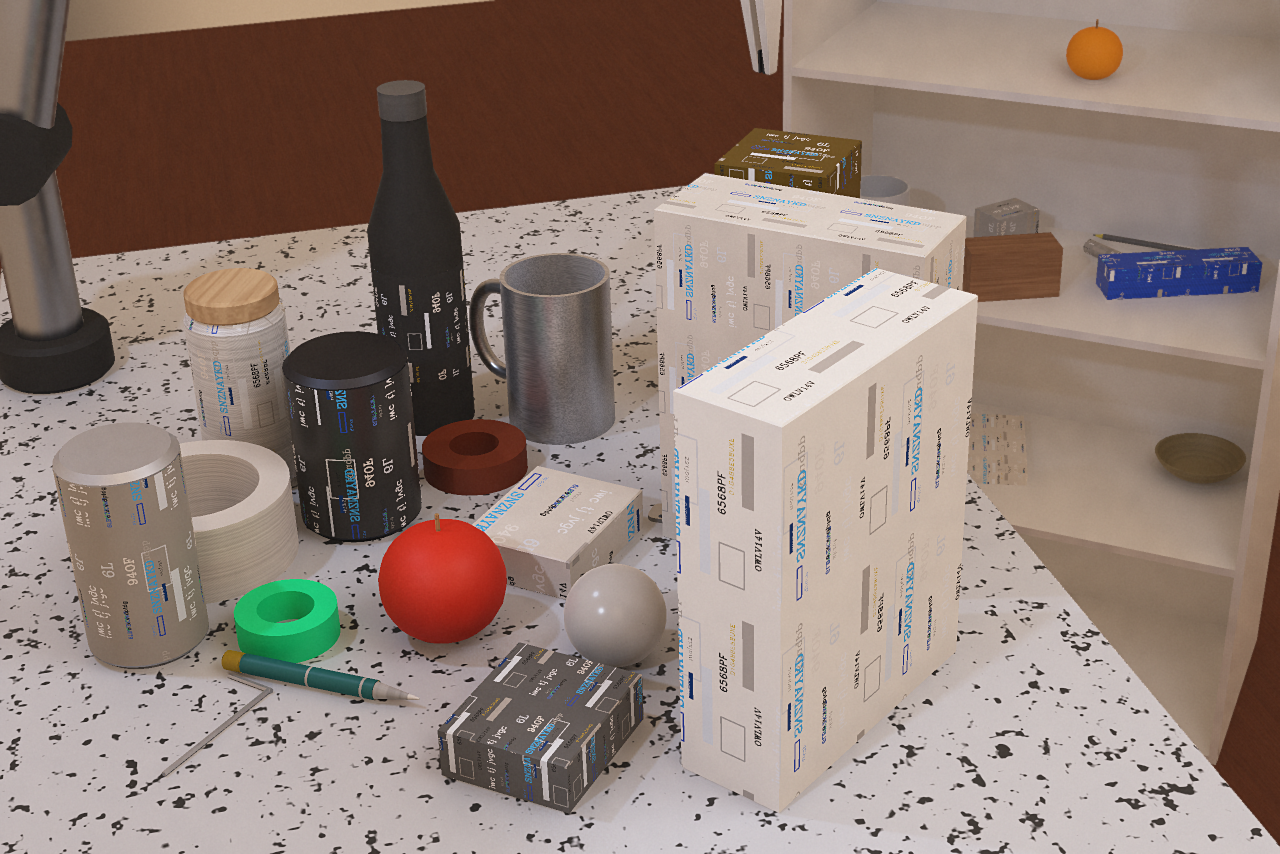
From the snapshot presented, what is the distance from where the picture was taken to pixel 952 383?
3.024 ft

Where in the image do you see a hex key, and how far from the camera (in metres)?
(226, 723), 0.975 metres

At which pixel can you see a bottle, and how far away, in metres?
(419, 263), 1.194 metres

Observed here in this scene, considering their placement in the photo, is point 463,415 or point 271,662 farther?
point 463,415

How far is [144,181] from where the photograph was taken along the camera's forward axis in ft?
14.092

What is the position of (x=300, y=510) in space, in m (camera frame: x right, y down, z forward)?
(-0.212, 0.052, 1.171)

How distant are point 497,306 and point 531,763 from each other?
0.591 m

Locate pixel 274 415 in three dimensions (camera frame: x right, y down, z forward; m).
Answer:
(-0.227, -0.007, 1.167)

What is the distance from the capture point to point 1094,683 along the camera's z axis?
989 mm

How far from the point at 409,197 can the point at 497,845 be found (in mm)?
459

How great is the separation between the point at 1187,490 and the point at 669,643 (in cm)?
151.0

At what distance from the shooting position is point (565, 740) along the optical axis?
0.911 m

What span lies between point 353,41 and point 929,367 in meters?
4.558

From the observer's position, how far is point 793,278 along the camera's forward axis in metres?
1.006

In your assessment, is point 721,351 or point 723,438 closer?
point 723,438

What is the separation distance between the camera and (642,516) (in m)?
1.136

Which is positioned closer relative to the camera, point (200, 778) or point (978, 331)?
point (200, 778)

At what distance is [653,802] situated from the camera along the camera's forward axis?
914mm

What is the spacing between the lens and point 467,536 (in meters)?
1.018
